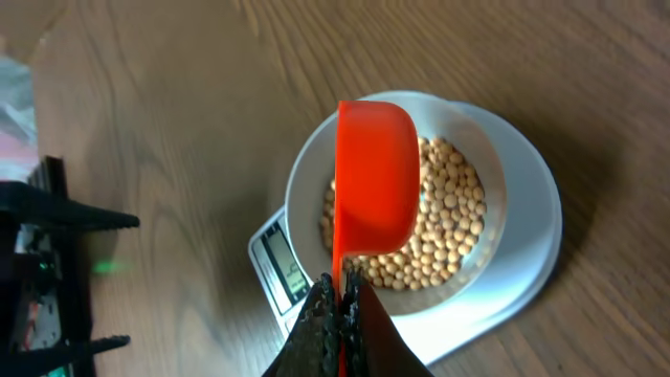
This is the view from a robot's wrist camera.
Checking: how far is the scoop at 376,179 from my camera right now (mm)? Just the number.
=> 95
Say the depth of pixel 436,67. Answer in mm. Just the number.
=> 270
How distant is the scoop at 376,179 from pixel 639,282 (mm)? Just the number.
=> 188
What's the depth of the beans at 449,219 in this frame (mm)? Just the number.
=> 192
